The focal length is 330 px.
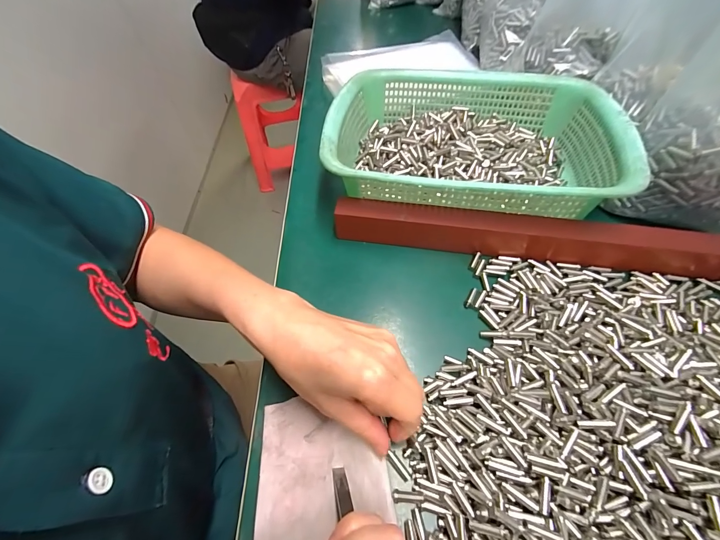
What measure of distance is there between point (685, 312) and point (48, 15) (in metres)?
1.858

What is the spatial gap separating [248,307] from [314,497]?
13.2cm

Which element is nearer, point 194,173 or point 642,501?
point 642,501

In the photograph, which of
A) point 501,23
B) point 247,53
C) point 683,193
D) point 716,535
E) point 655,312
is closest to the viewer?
point 716,535

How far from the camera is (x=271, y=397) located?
10.00 inches

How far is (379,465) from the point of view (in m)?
0.221

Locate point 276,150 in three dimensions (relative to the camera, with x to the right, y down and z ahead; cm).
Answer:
(-38.6, -54.7, 149.7)

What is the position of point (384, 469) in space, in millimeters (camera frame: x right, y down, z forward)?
(16, 134, 219)

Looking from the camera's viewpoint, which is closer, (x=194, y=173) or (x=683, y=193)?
(x=683, y=193)

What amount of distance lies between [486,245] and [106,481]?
12.71 inches

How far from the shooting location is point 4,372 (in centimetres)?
12.3

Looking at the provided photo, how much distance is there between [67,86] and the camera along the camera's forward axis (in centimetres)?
128.1

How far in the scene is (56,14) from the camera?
1.136 m

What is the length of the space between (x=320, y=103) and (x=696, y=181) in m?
0.464

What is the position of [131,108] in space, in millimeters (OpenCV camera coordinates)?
(-952, -674, 1359)

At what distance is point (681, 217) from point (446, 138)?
247mm

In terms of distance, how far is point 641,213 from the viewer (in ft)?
1.102

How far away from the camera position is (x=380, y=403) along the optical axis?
7.46 inches

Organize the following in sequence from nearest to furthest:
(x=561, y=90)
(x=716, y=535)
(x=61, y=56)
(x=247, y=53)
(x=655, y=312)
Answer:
1. (x=716, y=535)
2. (x=655, y=312)
3. (x=561, y=90)
4. (x=247, y=53)
5. (x=61, y=56)

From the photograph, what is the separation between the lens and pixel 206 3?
1013 mm

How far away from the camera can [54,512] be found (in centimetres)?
11.7

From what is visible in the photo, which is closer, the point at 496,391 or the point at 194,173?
the point at 496,391

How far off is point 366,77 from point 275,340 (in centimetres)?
36.5
